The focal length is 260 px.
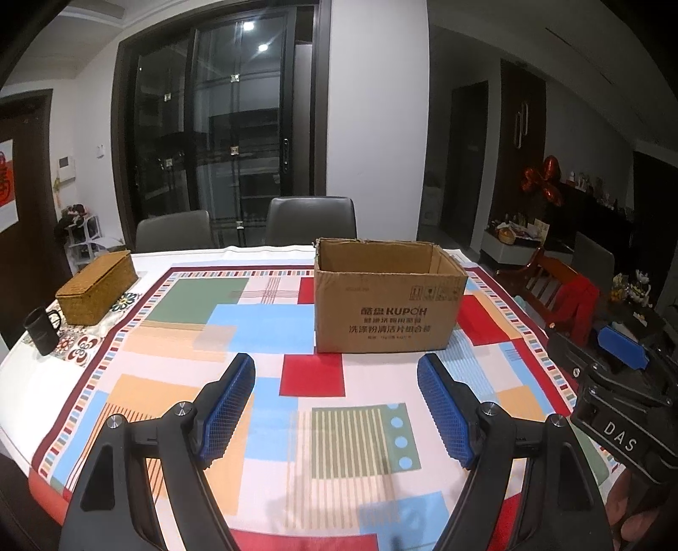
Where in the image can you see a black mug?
[41, 331]

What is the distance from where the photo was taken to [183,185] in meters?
1.501

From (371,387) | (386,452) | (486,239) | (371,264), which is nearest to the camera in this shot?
(386,452)

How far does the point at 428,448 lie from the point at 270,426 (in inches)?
8.29

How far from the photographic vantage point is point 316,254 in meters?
0.405

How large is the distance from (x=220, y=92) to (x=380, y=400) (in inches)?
71.37

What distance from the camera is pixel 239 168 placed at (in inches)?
57.84

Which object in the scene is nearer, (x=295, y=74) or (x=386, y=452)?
(x=386, y=452)

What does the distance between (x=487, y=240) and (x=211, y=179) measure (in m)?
2.536

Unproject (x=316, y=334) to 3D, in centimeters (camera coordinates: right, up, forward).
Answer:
(-3.0, -7.3, 40.6)

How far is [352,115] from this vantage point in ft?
4.052

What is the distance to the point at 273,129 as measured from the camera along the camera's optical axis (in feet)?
4.428

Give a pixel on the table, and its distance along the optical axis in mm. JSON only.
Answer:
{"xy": [126, 351], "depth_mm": 384}

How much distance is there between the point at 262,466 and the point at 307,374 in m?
0.164

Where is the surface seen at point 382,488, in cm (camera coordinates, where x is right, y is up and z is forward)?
(5.3, -23.1, 23.2)

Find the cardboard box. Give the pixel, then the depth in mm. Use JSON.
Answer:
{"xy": [387, 309], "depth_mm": 380}

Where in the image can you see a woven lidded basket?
(97, 288)

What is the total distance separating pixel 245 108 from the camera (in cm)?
126.0

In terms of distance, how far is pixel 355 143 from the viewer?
4.328 ft

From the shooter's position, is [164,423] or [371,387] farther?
[371,387]

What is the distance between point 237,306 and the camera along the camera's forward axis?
0.541 m
